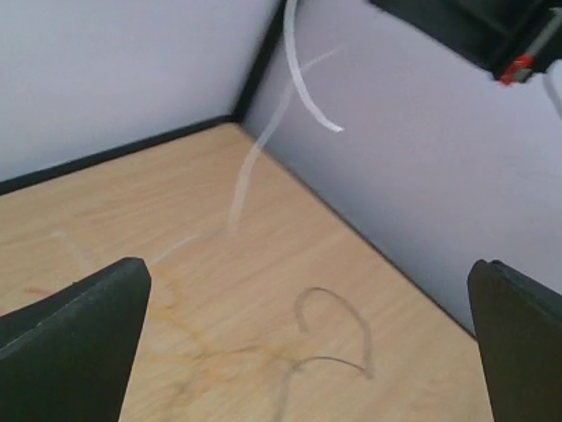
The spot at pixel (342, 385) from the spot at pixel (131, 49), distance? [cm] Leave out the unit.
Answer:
55.3
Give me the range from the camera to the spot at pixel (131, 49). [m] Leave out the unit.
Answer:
0.777
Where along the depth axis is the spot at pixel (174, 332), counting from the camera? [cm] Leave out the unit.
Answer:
69.2
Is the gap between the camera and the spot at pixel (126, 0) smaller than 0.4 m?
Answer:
No.
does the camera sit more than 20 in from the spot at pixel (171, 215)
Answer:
Yes.
